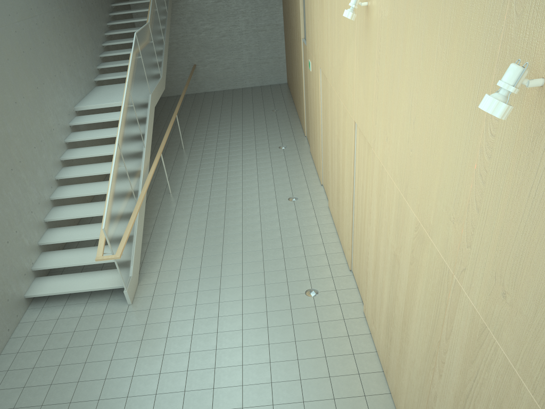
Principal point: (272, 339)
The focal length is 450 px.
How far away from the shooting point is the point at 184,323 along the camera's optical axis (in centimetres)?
595

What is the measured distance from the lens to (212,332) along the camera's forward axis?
576 cm

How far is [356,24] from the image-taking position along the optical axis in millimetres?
4591

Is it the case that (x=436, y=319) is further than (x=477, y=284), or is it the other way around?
(x=436, y=319)

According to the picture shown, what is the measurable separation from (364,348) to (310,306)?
1057 millimetres

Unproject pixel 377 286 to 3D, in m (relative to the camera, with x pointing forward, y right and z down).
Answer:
(4.85, 1.12, -0.58)

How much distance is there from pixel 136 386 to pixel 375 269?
117 inches

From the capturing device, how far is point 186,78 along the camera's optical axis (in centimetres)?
1536

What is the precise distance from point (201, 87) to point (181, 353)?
13462 mm

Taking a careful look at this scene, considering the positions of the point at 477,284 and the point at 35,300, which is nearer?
the point at 477,284

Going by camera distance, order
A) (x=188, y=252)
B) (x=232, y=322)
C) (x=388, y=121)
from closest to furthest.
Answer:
1. (x=388, y=121)
2. (x=232, y=322)
3. (x=188, y=252)

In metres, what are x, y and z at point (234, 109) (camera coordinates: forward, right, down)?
(13.64, -1.15, -6.95)

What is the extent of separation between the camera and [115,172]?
6.31 metres

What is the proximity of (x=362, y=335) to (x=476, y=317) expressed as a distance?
2.97 metres

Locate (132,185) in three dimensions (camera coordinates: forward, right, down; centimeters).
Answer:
(705, -219, -241)

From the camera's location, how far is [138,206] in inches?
268

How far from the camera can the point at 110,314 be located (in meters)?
6.25

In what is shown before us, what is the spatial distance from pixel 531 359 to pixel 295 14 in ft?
38.0

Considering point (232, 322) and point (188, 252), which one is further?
point (188, 252)

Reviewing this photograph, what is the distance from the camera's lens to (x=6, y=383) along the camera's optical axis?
212 inches

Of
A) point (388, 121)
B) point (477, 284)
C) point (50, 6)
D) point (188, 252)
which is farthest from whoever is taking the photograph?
point (50, 6)

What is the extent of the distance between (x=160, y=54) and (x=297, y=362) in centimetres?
884

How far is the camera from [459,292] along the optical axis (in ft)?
8.77
